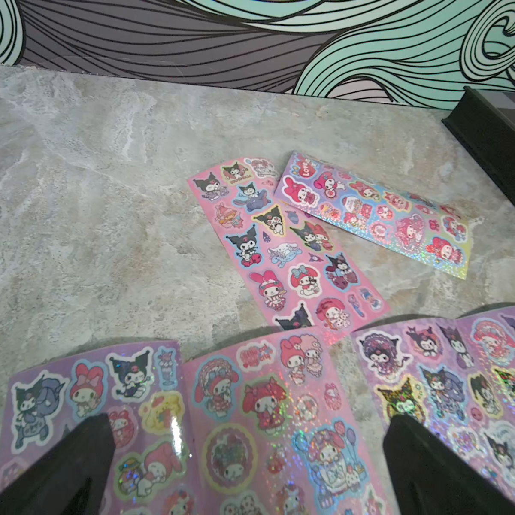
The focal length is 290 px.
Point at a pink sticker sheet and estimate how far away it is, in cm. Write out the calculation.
Position in the image: (280, 451)
Edges: (193, 452), (354, 419)
Size in pixels = √((354 - 193)² + (452 - 419)²) = 164 px
True size ≈ 9.1 cm
Distance from the camera = focal length · true size / size in pixels = 290 · 9.1 / 164 = 16.1 cm
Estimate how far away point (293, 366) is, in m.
0.173
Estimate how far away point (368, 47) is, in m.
0.387
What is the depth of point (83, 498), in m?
0.082
